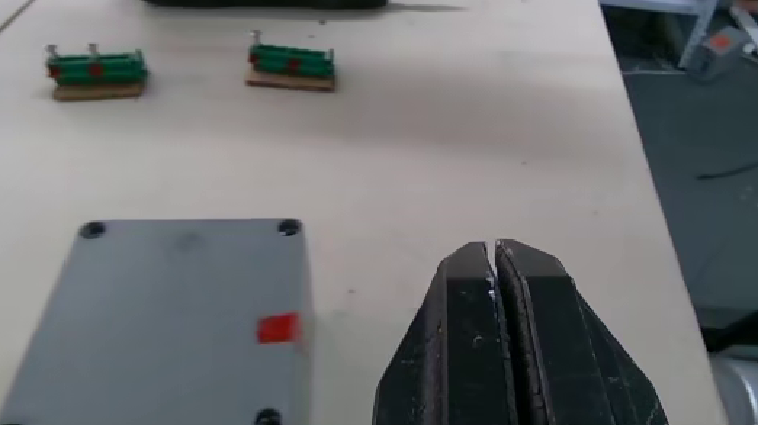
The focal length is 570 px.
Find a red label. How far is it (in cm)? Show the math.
Position in the image: (278, 329)
Endpoints: (257, 330), (300, 327)
Size in the image = sqrt((300 - 257)^2 + (330 - 327)^2) = 43 px
True size ≈ 1.2 cm
Depth = focal length * true size / size in the image = 570 * 1.2 / 43 = 15.9 cm
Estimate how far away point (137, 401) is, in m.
0.145
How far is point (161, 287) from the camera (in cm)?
16.9
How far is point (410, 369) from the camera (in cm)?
6.8
